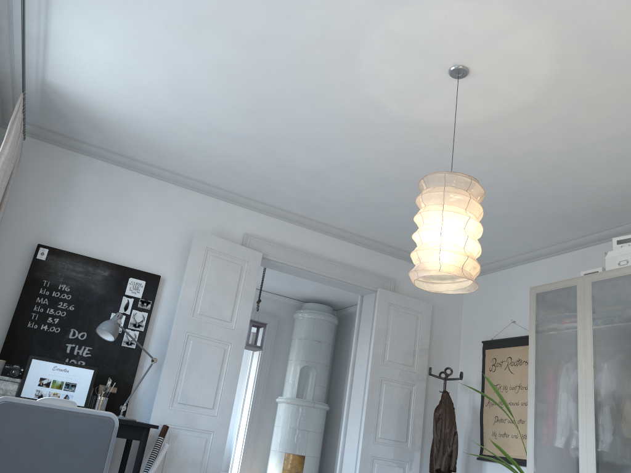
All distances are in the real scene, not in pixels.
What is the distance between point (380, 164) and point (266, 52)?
1.35 meters

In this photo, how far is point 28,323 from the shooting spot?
4.00 meters

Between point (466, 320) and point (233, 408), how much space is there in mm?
7156

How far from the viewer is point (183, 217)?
189 inches

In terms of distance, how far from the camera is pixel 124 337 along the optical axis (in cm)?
428

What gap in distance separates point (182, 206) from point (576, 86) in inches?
127

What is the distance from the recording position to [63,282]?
13.7ft

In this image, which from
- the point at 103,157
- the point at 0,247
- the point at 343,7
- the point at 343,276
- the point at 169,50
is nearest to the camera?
the point at 343,7

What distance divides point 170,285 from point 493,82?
9.77ft

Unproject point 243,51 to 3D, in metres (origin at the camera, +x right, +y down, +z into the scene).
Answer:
(-0.41, -1.11, 3.11)

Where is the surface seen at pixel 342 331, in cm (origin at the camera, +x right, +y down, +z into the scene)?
(43, 132, 849)

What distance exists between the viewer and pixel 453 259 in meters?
2.49

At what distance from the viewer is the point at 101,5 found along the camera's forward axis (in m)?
2.93

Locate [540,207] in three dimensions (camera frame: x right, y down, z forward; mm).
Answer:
(1794, -313, 4353)

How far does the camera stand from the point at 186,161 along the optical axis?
14.8 ft

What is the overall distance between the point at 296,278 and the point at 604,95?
4834mm

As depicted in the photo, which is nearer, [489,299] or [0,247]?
[0,247]

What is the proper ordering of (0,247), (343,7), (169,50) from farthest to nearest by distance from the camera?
(0,247), (169,50), (343,7)

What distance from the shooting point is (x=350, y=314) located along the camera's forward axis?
840cm

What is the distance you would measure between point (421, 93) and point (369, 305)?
2.78m

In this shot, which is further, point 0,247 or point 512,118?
point 0,247

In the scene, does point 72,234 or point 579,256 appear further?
point 579,256

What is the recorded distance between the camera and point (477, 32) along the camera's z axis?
2.71 m
